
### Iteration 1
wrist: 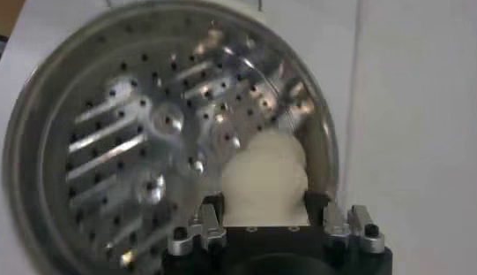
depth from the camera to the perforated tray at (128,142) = 303 mm.
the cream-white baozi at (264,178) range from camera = 218 mm.
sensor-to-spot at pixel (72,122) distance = 281 mm.

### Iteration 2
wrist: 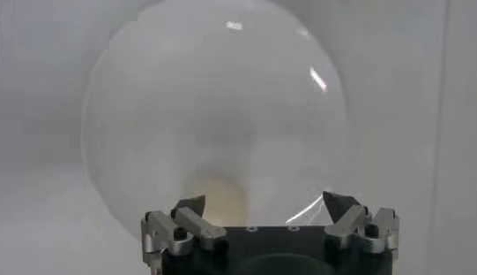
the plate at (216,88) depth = 349 mm.
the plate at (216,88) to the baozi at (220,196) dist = 130 mm.
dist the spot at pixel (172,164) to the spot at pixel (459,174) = 461 mm.
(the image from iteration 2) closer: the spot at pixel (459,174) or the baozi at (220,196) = The baozi at (220,196).

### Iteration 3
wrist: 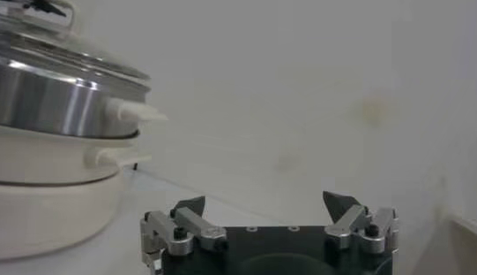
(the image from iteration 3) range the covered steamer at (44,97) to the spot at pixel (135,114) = 89 mm.
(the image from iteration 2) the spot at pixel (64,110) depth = 312 mm.
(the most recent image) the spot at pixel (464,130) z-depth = 637 mm.
